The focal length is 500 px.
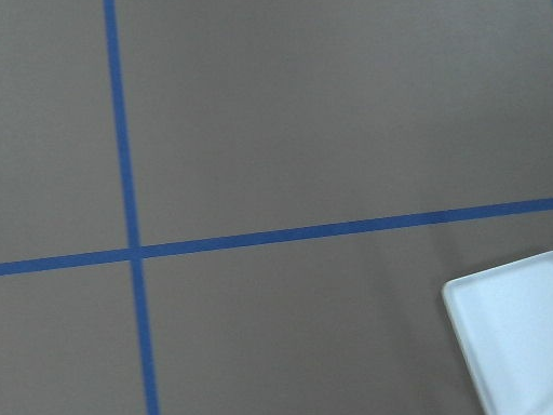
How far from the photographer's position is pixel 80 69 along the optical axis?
1.410 feet

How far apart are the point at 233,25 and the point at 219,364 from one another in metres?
0.288

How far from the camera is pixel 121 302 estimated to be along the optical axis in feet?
1.288

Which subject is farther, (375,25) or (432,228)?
(375,25)

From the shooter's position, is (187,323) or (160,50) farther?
(160,50)

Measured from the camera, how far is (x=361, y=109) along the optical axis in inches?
17.15

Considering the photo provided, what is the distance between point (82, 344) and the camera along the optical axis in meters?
0.384

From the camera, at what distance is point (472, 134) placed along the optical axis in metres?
0.437

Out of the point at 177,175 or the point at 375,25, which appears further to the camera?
the point at 375,25

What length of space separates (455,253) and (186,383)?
0.785 feet

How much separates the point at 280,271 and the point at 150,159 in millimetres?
142

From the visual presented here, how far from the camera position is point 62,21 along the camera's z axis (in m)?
0.438

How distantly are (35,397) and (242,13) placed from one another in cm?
36.1

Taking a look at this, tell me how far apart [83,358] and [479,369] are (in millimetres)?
310

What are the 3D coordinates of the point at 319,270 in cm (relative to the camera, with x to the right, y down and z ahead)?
(3.4, 5.1, 40.6)

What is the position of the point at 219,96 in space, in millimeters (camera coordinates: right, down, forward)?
(-48, -94, 431)

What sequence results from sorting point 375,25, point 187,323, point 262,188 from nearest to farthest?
point 187,323
point 262,188
point 375,25

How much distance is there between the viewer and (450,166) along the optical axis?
43.0cm

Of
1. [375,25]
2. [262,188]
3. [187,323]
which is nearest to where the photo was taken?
[187,323]

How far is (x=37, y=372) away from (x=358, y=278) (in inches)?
10.37

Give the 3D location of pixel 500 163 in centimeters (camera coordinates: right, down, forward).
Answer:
(18.8, -3.6, 43.3)

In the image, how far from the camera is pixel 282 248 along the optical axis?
1.340ft

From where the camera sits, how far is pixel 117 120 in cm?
42.3
